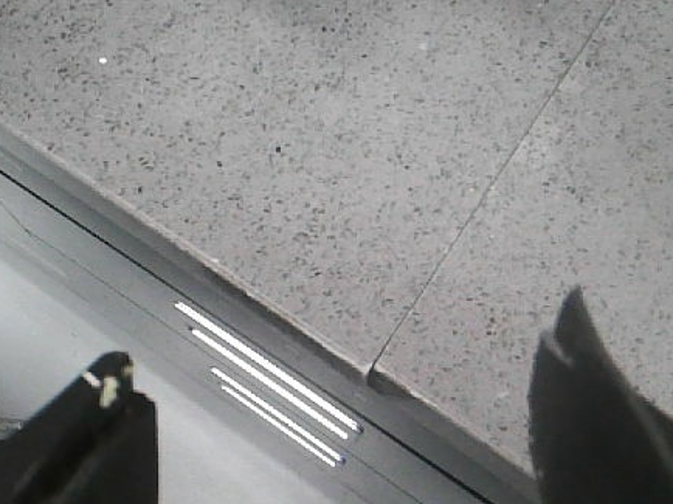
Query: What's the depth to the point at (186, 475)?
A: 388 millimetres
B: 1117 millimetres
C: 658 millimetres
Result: B: 1117 millimetres
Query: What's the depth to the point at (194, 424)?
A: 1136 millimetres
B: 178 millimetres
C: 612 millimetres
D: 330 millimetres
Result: A: 1136 millimetres
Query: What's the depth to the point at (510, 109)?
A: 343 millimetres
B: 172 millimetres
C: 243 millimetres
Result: A: 343 millimetres
